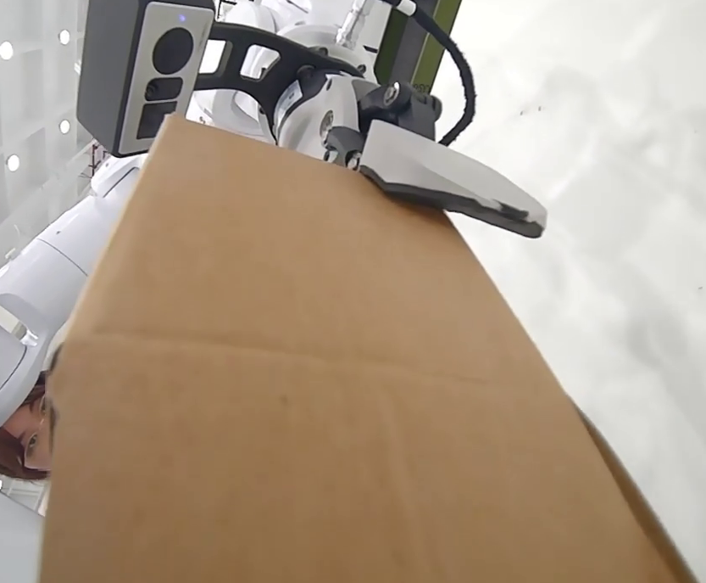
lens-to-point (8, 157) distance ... 160.0 inches.
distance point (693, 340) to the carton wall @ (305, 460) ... 11.0 inches.
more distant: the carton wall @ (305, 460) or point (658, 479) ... Point (658, 479).
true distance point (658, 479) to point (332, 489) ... 11.5 inches.
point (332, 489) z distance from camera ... 2.2 inches.
